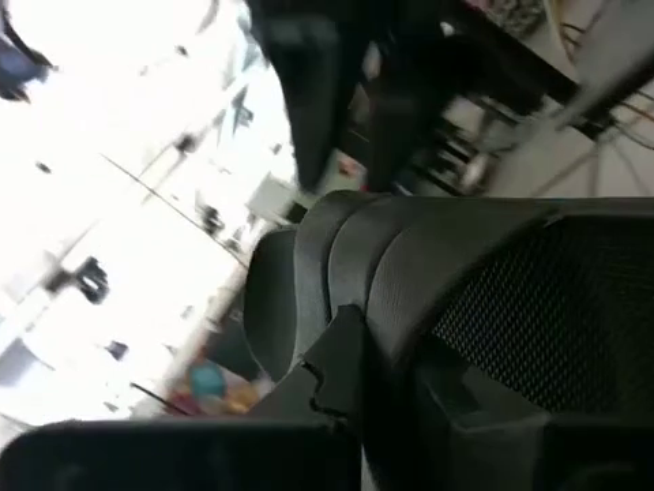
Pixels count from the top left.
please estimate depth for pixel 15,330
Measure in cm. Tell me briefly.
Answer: 340.8 centimeters, roughly.
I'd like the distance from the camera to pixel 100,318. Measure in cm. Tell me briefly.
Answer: Approximately 386.8 centimeters.
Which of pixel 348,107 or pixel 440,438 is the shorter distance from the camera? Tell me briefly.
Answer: Pixel 440,438 sits closer.
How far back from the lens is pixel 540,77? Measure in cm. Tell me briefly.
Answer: 85.5 centimeters from the camera.
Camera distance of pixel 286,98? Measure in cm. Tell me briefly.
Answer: Around 20.9 centimeters.
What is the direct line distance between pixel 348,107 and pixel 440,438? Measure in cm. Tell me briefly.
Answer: Just about 16.6 centimeters.
